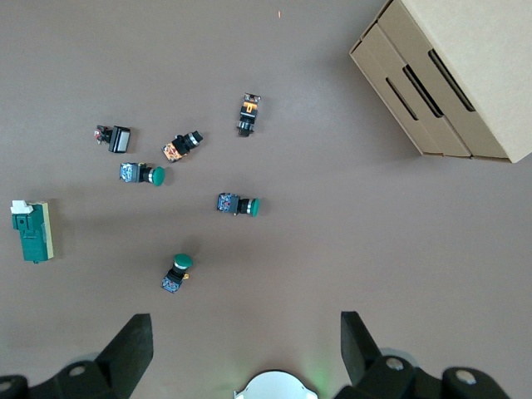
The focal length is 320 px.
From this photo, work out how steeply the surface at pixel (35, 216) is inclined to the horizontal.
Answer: ~79 deg
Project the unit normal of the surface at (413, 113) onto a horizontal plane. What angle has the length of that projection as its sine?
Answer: ~89 deg
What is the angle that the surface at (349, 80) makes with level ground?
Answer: ~0 deg
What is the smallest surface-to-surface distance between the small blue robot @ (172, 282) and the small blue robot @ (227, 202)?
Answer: ~120 millimeters
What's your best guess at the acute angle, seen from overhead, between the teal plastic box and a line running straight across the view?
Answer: ~89 deg
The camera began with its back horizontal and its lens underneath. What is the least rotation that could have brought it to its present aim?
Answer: ~10 deg
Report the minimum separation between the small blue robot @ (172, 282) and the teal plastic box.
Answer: ~241 millimeters
